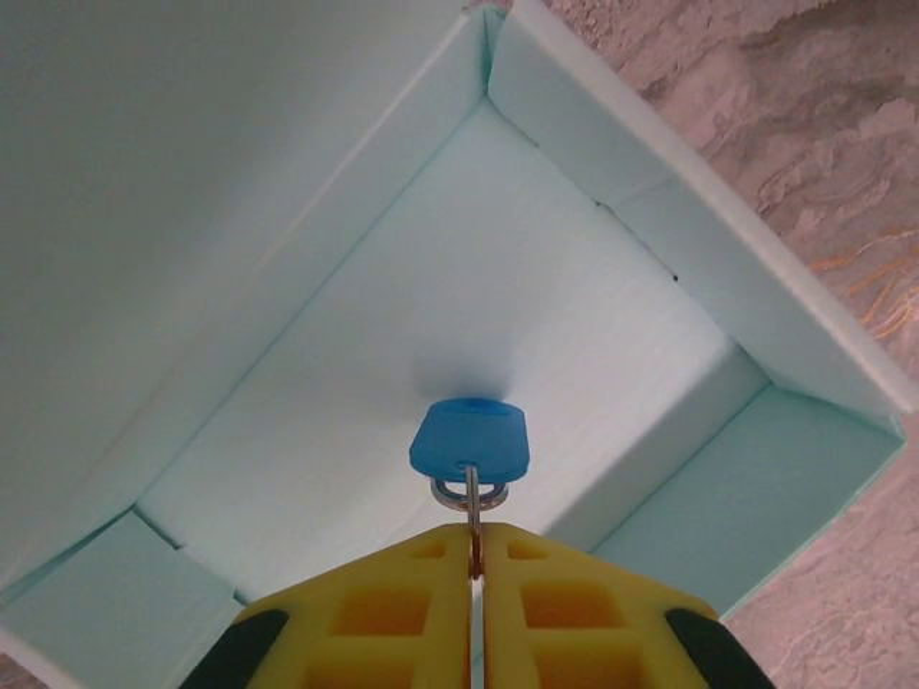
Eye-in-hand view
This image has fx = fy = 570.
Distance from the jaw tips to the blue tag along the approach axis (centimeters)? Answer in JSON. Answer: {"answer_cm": 2.8}
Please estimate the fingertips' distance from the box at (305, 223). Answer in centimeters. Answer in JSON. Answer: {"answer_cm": 6.5}
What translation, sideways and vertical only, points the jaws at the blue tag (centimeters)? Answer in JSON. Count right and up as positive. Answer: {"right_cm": -0.1, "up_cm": 0.6}
